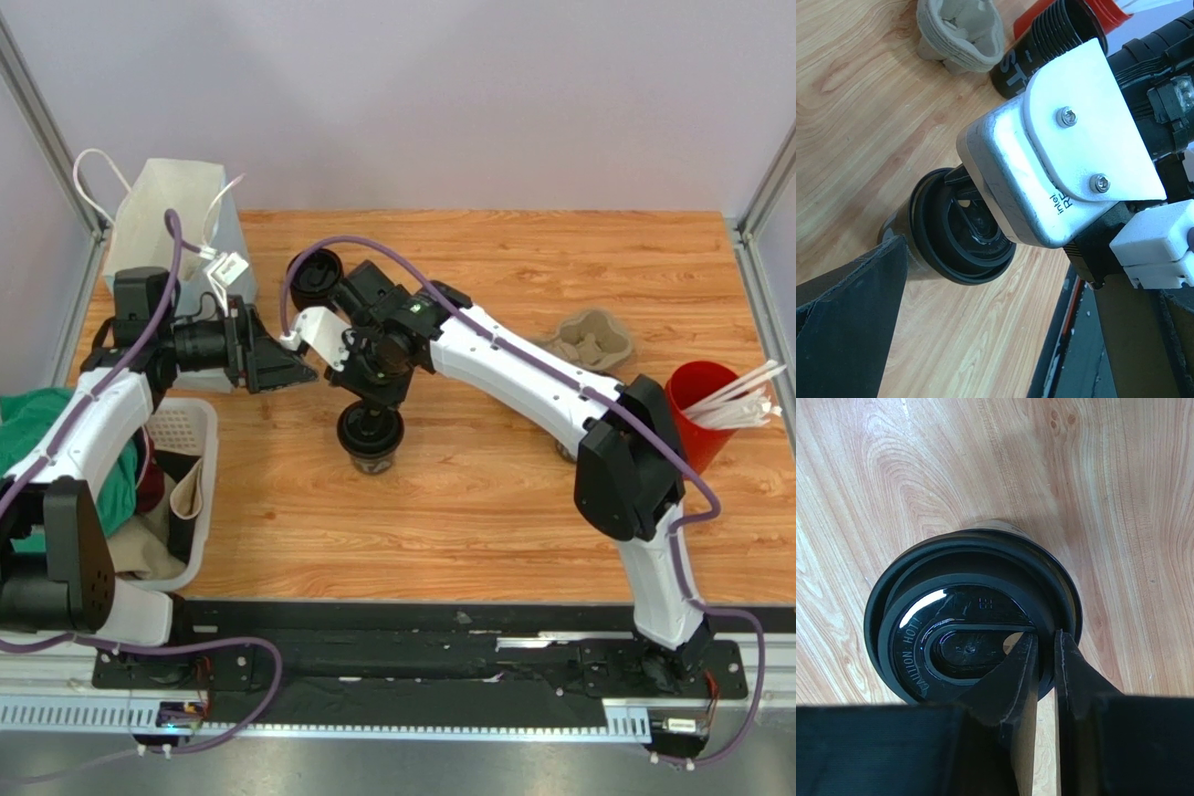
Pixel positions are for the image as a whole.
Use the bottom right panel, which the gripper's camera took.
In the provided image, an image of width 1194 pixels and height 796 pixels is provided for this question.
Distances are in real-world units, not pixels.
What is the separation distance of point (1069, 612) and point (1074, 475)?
0.380 feet

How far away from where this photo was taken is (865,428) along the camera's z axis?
22.3 centimetres

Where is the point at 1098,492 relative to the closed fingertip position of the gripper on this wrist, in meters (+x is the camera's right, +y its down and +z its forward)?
(0.047, -0.085, 0.078)

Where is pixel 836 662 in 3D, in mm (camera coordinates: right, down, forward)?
(-119, 50, 290)

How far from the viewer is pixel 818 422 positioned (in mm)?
224

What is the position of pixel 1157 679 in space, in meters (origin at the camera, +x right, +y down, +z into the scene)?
(0.134, 0.069, 0.279)

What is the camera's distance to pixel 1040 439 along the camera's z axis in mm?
217

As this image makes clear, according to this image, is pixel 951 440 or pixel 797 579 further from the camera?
pixel 797 579

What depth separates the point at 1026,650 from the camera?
0.115 m

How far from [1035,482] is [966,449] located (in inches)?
1.86

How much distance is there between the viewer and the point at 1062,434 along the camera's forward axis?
0.704 feet

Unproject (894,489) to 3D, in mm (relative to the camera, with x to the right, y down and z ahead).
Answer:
(-62, -68, 236)

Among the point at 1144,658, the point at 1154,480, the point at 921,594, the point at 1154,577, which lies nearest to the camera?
the point at 921,594

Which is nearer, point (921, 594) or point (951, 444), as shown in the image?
point (921, 594)

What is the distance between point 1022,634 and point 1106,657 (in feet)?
0.524

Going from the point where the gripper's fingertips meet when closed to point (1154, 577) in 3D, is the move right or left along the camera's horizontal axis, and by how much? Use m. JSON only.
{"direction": "right", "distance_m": 0.095}

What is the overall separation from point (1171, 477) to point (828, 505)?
222mm

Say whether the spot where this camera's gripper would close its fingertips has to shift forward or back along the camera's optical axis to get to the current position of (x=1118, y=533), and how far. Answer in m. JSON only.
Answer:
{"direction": "forward", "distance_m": 0.087}

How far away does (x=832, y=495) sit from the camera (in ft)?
0.789

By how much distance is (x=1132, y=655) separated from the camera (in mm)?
271

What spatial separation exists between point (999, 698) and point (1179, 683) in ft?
0.846

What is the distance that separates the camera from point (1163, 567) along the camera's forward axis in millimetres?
242

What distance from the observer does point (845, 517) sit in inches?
9.65

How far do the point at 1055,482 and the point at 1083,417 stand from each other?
0.137 ft

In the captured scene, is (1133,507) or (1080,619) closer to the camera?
(1080,619)

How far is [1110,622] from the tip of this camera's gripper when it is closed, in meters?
0.132

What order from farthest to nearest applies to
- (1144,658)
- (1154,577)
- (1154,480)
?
(1144,658) > (1154,577) > (1154,480)
